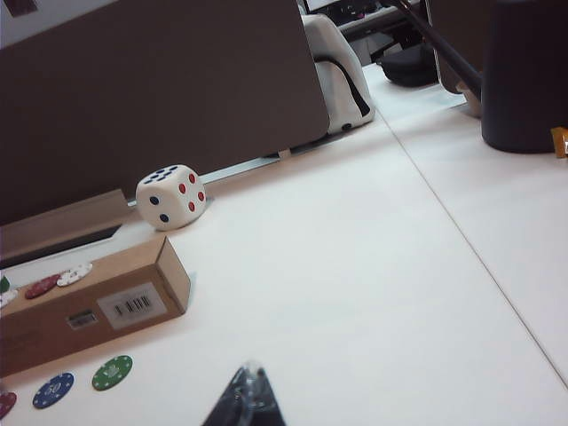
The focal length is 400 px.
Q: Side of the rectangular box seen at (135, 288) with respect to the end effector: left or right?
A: left
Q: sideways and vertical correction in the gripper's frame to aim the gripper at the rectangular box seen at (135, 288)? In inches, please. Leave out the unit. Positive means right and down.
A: (-6.0, 7.8)
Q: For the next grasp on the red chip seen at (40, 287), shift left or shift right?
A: left
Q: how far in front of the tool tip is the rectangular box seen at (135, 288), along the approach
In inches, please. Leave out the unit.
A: 9.5
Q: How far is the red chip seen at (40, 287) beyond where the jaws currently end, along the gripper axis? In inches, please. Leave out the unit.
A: 10.2
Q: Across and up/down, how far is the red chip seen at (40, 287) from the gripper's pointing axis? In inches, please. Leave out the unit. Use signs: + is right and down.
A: (-10.3, 8.4)
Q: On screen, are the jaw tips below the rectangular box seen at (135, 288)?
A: yes
